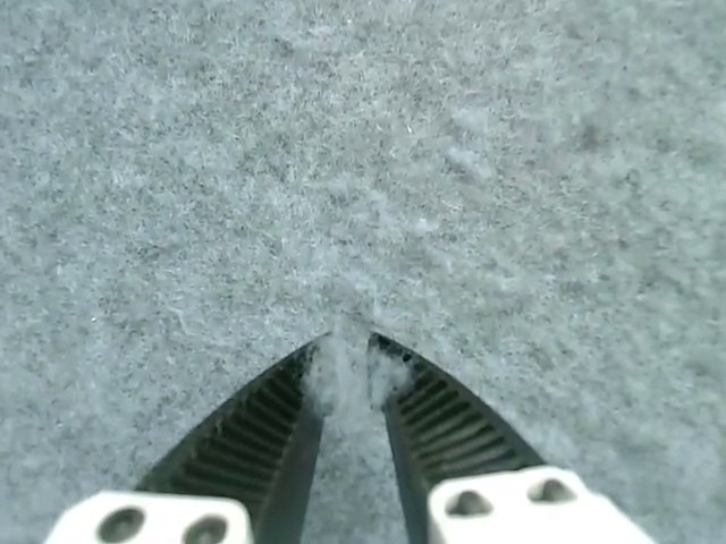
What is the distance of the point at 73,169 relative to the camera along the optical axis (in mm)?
171

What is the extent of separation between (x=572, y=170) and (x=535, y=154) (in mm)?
11

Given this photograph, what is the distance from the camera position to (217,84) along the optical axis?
0.168m

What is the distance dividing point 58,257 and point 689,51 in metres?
0.201

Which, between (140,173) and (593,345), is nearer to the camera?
(593,345)

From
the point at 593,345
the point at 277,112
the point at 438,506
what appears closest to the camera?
the point at 438,506

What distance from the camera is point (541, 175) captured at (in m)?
0.147

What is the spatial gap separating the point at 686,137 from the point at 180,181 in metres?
0.150

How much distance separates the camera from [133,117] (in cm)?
17.1

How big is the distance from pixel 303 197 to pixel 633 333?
0.101m

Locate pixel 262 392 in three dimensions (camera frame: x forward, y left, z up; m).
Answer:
(0.109, 0.021, -0.026)

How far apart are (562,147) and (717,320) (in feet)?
0.202

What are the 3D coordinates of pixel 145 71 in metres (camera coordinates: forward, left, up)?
(0.172, 0.073, 0.067)

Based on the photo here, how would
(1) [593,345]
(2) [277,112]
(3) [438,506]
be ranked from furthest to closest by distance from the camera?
(2) [277,112]
(1) [593,345]
(3) [438,506]

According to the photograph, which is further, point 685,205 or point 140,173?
point 140,173

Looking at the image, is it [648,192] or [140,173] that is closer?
[648,192]

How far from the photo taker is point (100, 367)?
160 millimetres

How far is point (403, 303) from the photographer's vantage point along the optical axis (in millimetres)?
148

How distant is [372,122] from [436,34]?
33 mm

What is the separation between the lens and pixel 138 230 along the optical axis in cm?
16.5

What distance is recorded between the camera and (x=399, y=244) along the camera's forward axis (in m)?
0.150

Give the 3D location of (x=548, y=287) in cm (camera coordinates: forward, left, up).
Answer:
(14.3, -5.2, -0.5)

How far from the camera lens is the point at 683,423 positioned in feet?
0.437
